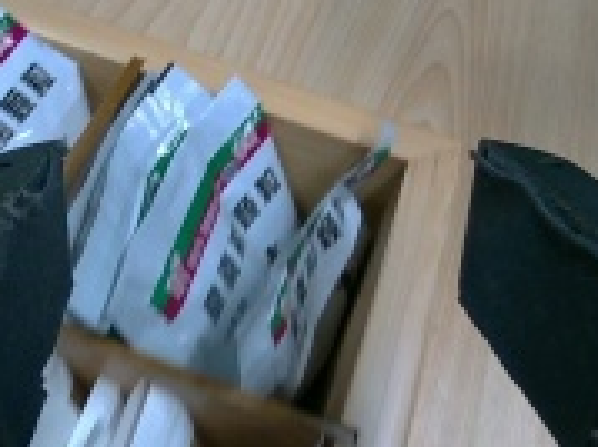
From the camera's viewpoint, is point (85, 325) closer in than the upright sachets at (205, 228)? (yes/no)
yes
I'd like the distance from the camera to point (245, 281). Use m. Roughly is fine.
About 0.16 m.
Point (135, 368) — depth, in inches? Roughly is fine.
Depth: 5 in.
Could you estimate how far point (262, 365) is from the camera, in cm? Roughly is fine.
The depth is 13 cm.
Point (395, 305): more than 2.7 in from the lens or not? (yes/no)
yes
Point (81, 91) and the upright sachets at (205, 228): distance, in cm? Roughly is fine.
Just about 5 cm.
